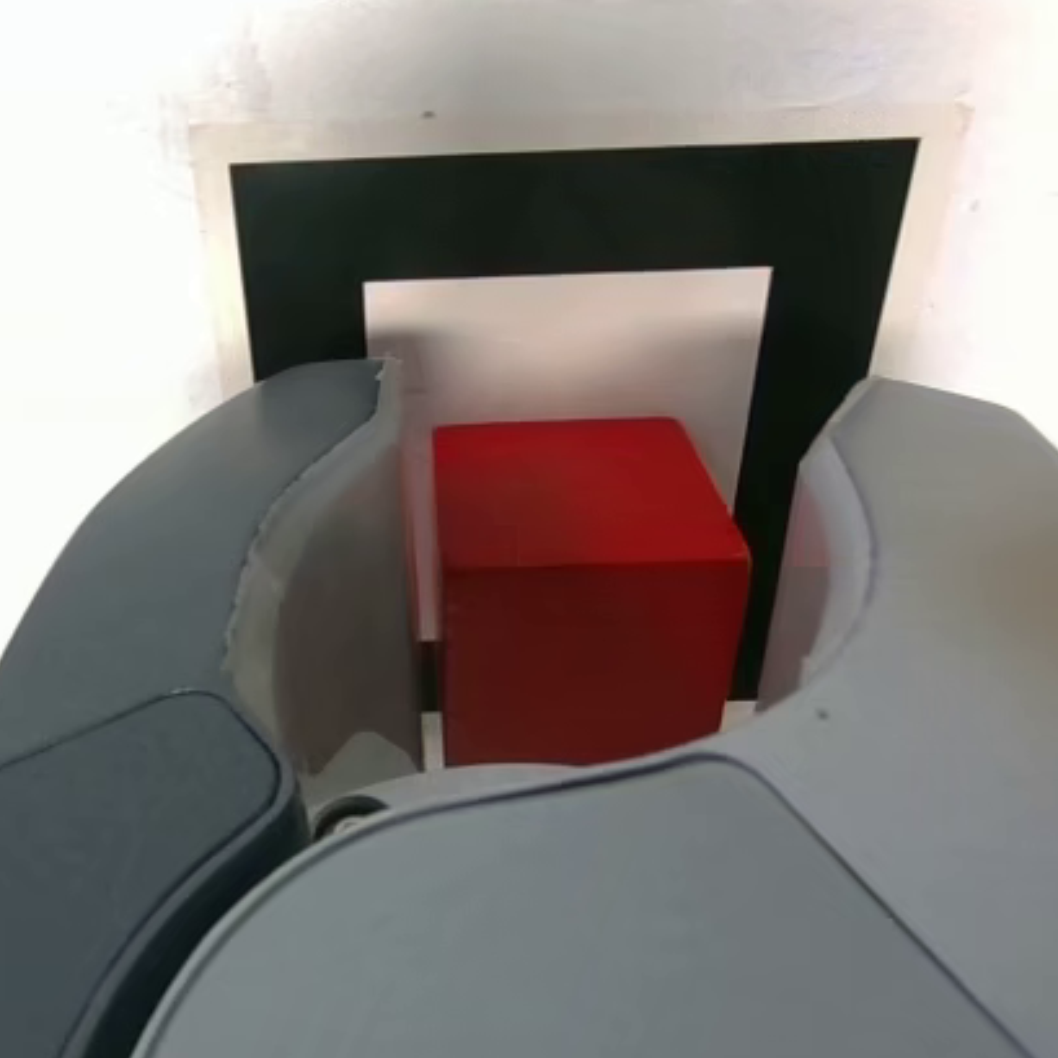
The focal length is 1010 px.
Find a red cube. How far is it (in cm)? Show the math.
Location: (588, 539)
Opposite edges: (444, 596), (747, 585)
Span in the image = √((747 − 444)² + (596 − 585)²) = 303 px
True span ≈ 3.9 cm
Depth = focal length × true span ÷ span in the image = 1010 × 3.9 ÷ 303 = 13.0 cm
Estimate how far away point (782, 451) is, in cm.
16.7
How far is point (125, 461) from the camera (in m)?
0.17
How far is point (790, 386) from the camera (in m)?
0.16
